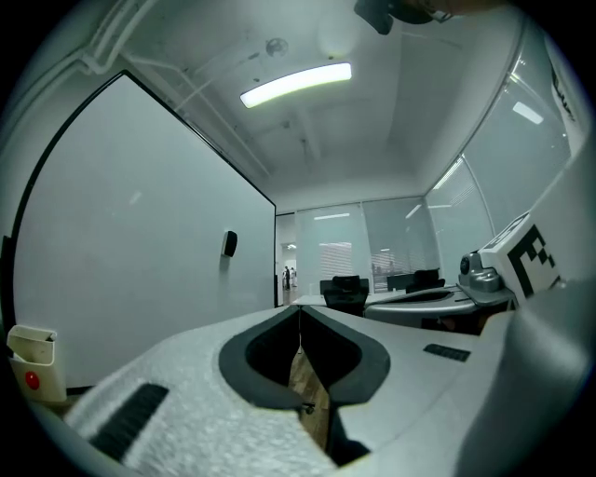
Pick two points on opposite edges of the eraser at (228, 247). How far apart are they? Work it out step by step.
Actual size ≈ 11.2 cm
Opposite edges: (227, 257), (231, 231)
Apparent size = √((231 - 227)² + (257 - 231)²) = 26 px
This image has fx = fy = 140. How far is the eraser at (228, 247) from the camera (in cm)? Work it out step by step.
Depth = focal length · actual size / apparent size = 140 · 11.2 / 26 = 60.3 cm
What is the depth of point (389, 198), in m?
2.238
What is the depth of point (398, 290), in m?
1.863
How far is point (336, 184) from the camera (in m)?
2.642
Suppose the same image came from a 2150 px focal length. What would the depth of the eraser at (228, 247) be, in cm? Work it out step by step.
Depth = focal length · actual size / apparent size = 2150 · 11.2 / 26 = 926.2 cm
